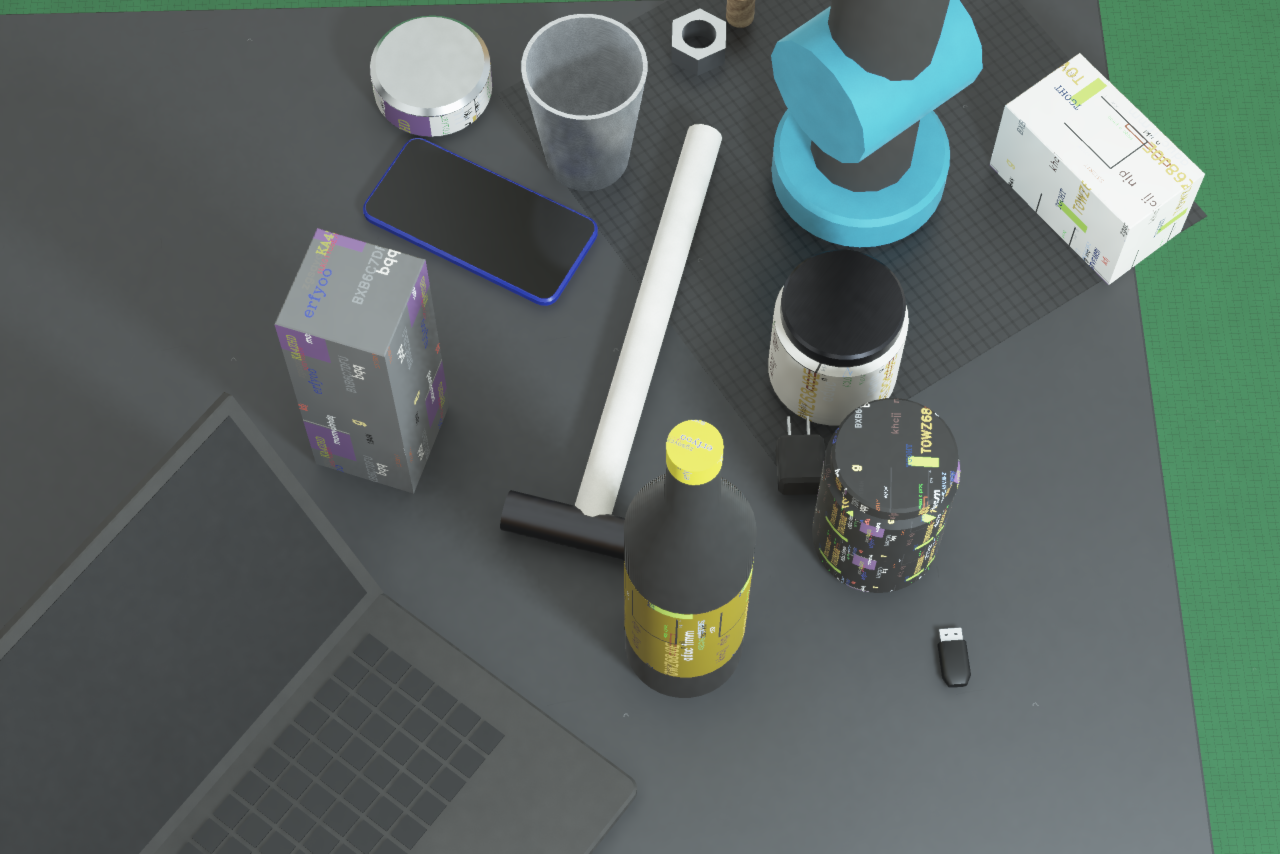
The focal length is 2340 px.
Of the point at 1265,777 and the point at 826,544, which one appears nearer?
the point at 826,544

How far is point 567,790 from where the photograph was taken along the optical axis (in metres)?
1.449

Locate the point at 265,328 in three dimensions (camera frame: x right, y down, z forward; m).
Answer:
(-0.256, -0.067, 1.600)

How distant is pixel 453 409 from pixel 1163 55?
1.480 m

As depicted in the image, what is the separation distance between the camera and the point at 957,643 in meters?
1.493

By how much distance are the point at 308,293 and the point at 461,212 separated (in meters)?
0.266

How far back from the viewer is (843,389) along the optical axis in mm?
1513

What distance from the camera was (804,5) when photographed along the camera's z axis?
171.4 cm

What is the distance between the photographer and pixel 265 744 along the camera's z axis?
1461mm

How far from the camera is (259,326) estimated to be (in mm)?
1600

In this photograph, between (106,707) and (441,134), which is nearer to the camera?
(106,707)

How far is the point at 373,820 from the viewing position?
144.0 centimetres

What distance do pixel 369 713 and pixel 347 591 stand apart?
3.09 inches

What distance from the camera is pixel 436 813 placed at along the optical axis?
4.731ft

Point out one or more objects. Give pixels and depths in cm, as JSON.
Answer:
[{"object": "nut", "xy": [702, 28], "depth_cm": 169.3}, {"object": "plug", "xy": [799, 462], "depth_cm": 153.0}]

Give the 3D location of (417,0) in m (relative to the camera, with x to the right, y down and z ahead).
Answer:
(-0.267, -0.512, 2.808)

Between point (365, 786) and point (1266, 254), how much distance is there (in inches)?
61.33
